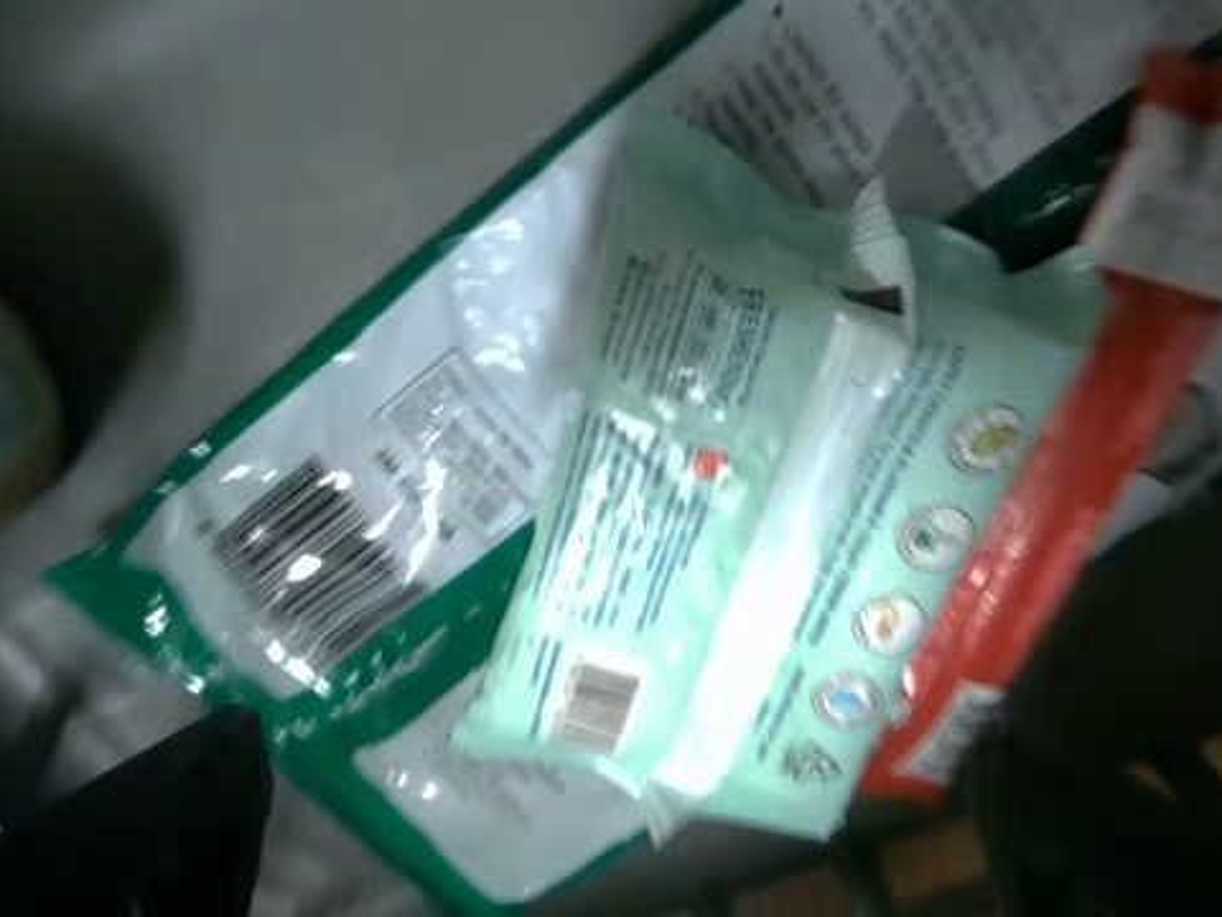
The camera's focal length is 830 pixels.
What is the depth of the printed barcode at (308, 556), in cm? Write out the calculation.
Real span ≈ 3.6 cm
Endpoints: (266, 494), (365, 640)
Span in the image = √((365 − 266)² + (640 − 494)²) = 176 px
Depth = focal length × real span ÷ span in the image = 830 × 3.6 ÷ 176 = 17.0 cm
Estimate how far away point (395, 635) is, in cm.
17.1
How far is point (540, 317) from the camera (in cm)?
15.0
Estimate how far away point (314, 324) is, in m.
0.16
